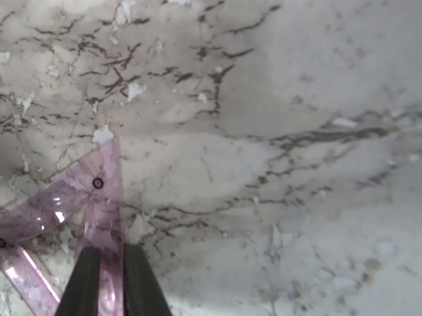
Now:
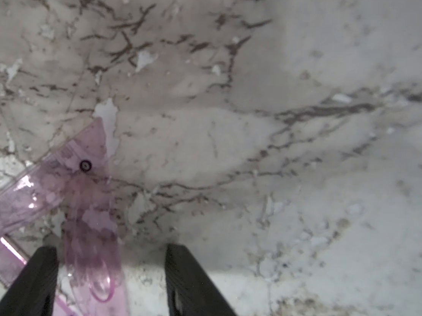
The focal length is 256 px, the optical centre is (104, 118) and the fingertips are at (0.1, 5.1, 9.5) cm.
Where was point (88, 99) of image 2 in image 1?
[88, 126]
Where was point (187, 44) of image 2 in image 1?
[172, 75]
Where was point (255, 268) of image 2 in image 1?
[270, 307]
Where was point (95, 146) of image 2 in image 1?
[95, 169]
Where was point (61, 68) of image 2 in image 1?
[65, 100]
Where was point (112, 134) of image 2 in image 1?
[110, 158]
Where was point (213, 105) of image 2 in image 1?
[203, 131]
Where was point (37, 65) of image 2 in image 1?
[45, 98]
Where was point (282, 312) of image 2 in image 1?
out of view
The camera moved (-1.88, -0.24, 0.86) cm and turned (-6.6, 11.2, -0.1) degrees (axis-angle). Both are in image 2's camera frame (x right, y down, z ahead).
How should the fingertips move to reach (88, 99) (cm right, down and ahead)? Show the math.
Match in image 1: (88, 126)
Lens distortion: small
Corrected for the turn = (88, 126) rotated by (6.6, -11.2, 0.1) degrees = (36, 96)
Shift in x = 36 - 88 = -52 px
Pixels from centre = 36 - 104 = -68 px
Depth = (focal length * move right - pixels from centre * move ahead) / shift = (256 * (-1.88) - (-68) * 0.86) / (-52) = (-481.28 - (-58.48)) / (-52) = -422.8 / (-52) = 8.1 cm
Right of the camera = (x - centre x) * depth / focal length = (88 - 104) * 8.1 / 256 = -0.5 cm
Down from the camera = (y - centre y) * depth / focal length = (99 - 118) * 8.1 / 256 = -0.6 cm
From the fingertips = (right, down, depth) - fingertips = (-0.5, -0.6, 8.1) - (0.1, 5.1, 9.5) = (-0.6, -5.7, -1.4) cm
Would closing now pinch that exact spot? no
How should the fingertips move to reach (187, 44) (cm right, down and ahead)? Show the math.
Match in image 1: (172, 75)
Lens distortion: small
Corrected for the turn = (172, 75) rotated by (6.6, -11.2, 0.1) degrees = (122, 46)
Shift in x = 122 - 187 = -65 px
Pixels from centre = 122 - 104 = 18 px
Depth = (focal length * move right - pixels from centre * move ahead) / shift = (256 * (-1.88) - 18 * 0.86) / (-65) = (-481.28 - 15.48) / (-65) = -496.76 / (-65) = 7.6 cm
Right of the camera = (x - centre x) * depth / focal length = (187 - 104) * 7.6 / 256 = 2.5 cm
Down from the camera = (y - centre y) * depth / focal length = (44 - 118) * 7.6 / 256 = -2.2 cm
From the fingertips = (right, down, depth) - fingertips = (2.5, -2.2, 7.6) - (0.1, 5.1, 9.5) = (2.4, -7.3, -1.9) cm
Would closing now pinch that exact spot? no
